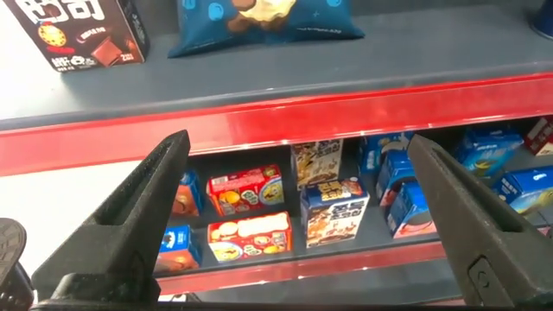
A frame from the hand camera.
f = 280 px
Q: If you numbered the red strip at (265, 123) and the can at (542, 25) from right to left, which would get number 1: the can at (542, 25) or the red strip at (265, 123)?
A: the can
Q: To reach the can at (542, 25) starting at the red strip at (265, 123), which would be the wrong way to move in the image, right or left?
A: left
